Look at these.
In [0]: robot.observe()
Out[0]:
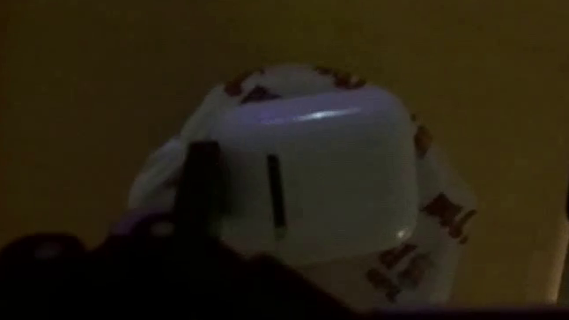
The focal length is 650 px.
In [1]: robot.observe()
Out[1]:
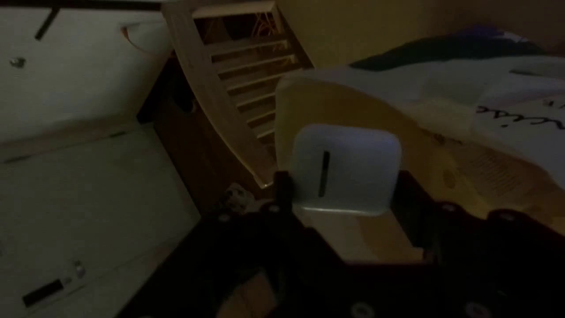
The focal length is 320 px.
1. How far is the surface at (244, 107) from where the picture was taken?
From where the picture was taken, the surface at (244, 107) is about 73.6 cm away.
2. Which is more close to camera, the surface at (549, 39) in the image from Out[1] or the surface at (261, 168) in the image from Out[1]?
Between the surface at (549, 39) in the image from Out[1] and the surface at (261, 168) in the image from Out[1], the one that comes first in depth is the surface at (549, 39) in the image from Out[1].
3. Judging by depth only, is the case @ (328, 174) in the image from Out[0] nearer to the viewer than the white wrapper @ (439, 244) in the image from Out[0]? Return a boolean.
True
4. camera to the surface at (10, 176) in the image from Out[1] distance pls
Measured from the camera, the surface at (10, 176) in the image from Out[1] is 183.3 cm away.
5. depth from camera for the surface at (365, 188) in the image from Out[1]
From the lens, the surface at (365, 188) in the image from Out[1] is about 16.1 cm away.
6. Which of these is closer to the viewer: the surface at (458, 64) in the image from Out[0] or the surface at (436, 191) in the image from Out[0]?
Of the surface at (458, 64) in the image from Out[0] and the surface at (436, 191) in the image from Out[0], the one in front from the camera's view is the surface at (436, 191) in the image from Out[0].
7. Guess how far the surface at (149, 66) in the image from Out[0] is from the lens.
In camera coordinates, the surface at (149, 66) in the image from Out[0] has a depth of 25.0 cm.
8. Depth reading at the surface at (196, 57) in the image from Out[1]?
The surface at (196, 57) in the image from Out[1] lies at roughly 66.4 cm from the camera.
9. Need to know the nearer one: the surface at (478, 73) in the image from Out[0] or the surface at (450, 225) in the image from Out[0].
Between the surface at (478, 73) in the image from Out[0] and the surface at (450, 225) in the image from Out[0], the one closer to the camera is the surface at (450, 225) in the image from Out[0].
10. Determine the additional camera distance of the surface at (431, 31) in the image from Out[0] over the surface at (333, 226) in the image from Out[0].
The surface at (431, 31) in the image from Out[0] is more remote from the camera than the surface at (333, 226) in the image from Out[0] by 9.7 cm.
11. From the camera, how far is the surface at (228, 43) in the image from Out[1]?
Looking through the camera, the surface at (228, 43) in the image from Out[1] is about 71.8 cm away.
